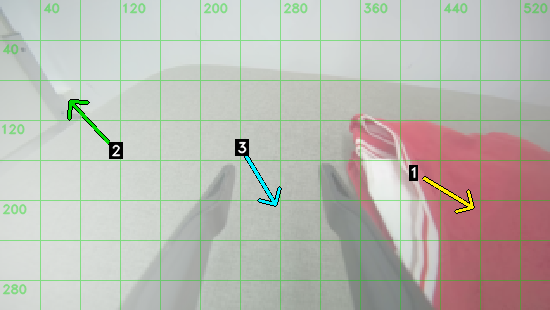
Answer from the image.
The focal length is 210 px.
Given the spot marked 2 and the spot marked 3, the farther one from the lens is the spot marked 2.
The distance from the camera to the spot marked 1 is 5.9 inches.
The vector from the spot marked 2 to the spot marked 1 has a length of 43.5 inches.
